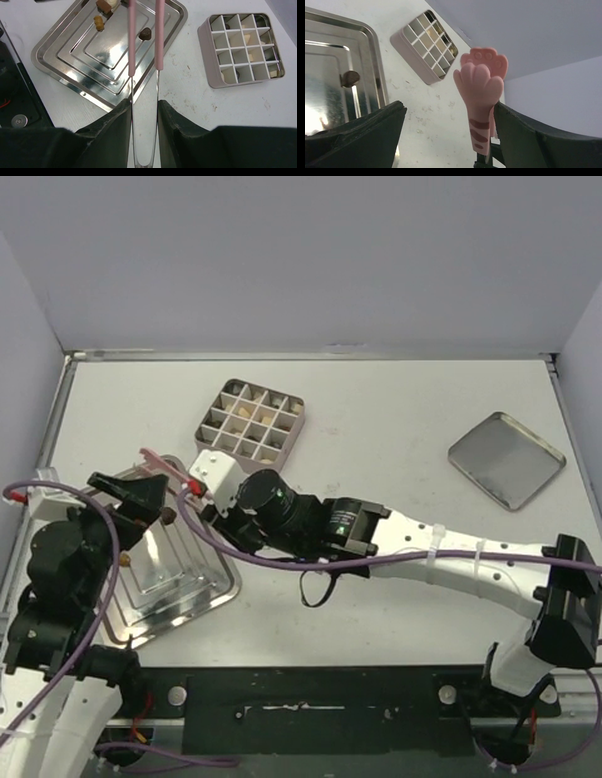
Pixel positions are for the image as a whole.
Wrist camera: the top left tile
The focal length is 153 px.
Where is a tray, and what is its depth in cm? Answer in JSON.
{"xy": [63, 59], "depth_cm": 35.6}
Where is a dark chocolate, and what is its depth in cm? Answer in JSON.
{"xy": [145, 33], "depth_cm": 38.5}
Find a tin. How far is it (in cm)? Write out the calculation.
Position in the image: (209, 53)
Edge pixels: (202, 55), (276, 40)
Apparent size = sqrt((276 - 202)^2 + (55 - 40)^2) = 76 px
Real size: about 19.6 cm
Distance from the camera = focal length * real size / apparent size = 153 * 19.6 / 76 = 39.5 cm
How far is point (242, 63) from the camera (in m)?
0.37
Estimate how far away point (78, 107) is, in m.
0.34
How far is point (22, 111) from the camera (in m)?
0.32
